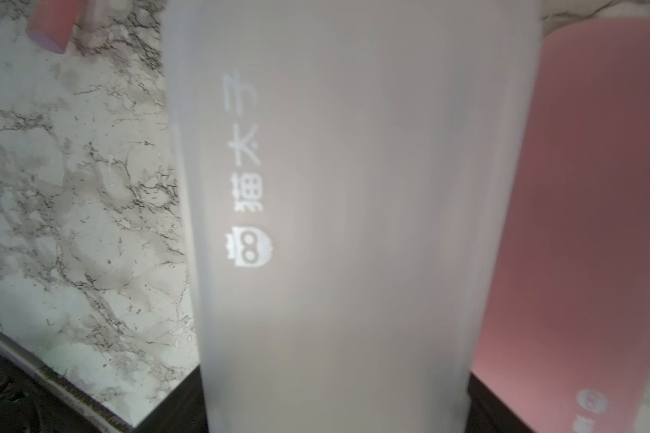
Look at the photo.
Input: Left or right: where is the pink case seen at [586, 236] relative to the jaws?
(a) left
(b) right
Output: b
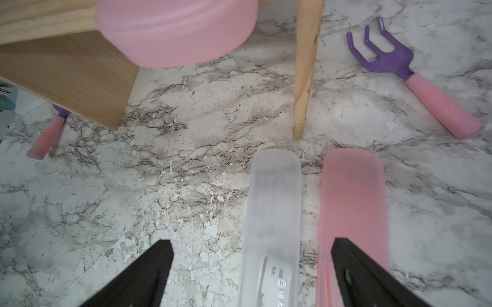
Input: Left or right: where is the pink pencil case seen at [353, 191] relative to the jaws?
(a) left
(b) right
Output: b
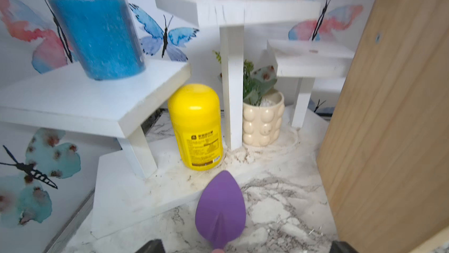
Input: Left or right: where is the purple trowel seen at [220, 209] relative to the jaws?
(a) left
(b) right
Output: a
